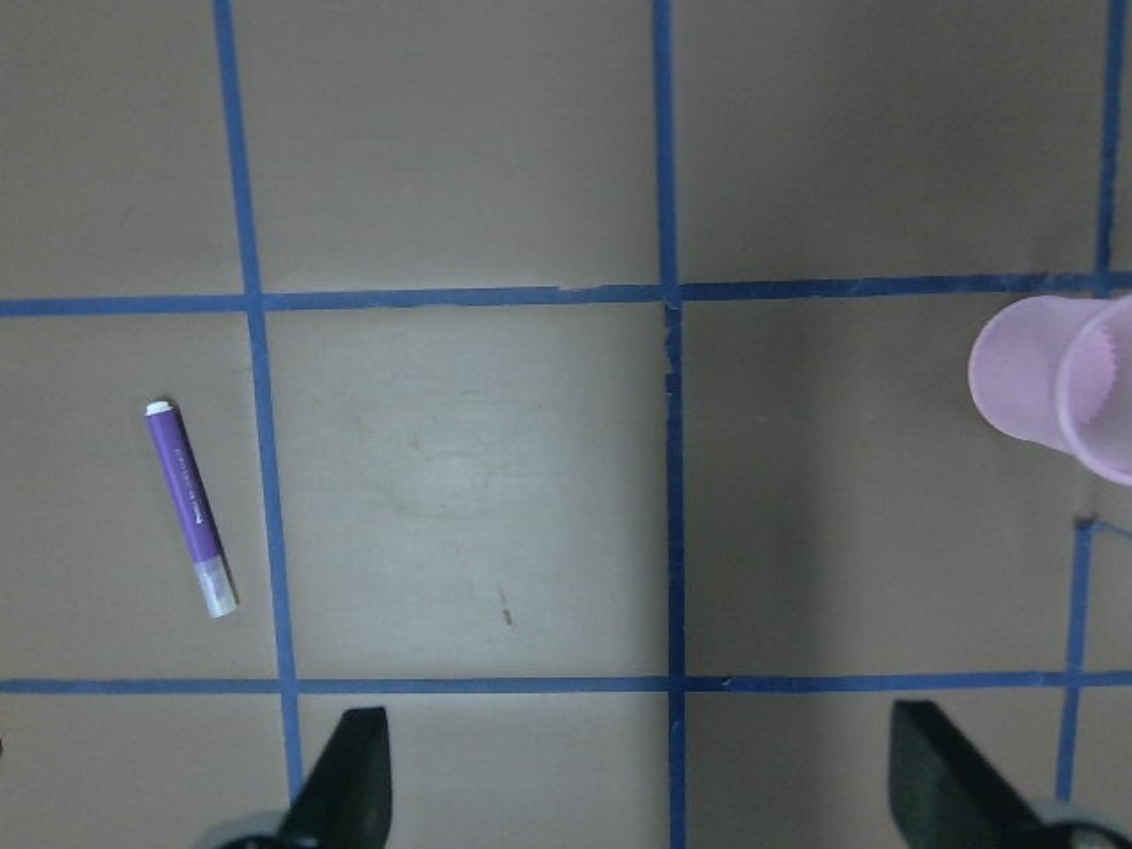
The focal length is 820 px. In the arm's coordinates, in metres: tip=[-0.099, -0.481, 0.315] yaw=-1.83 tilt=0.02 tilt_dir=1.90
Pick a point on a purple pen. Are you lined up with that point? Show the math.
Purple pen: at (167, 428)
Spot straight below the gripper: (604, 456)
Error right in the image ≈ -0.256 m
Error up in the image ≈ 0.023 m
Image right, in the arm's axes = (cos(yaw), sin(yaw)) = (cos(-1.83), sin(-1.83)) = (-0.256, -0.967)
Image up, in the arm's axes = (-sin(yaw), cos(yaw)) = (0.967, -0.256)
Move = error right × image right + error up × image up = -0.256 × (-0.256, -0.967) + 0.023 × (0.967, -0.256) = (0.088, 0.242) m
Target = tip + move = (-0.099, -0.481) + (0.088, 0.242) = (-0.011, -0.239) m
Length of the move = √(0.088² + 0.242²) = 0.258 m
Lined up (within 0.02 m)? 0.258 ≥ 0.02, so no
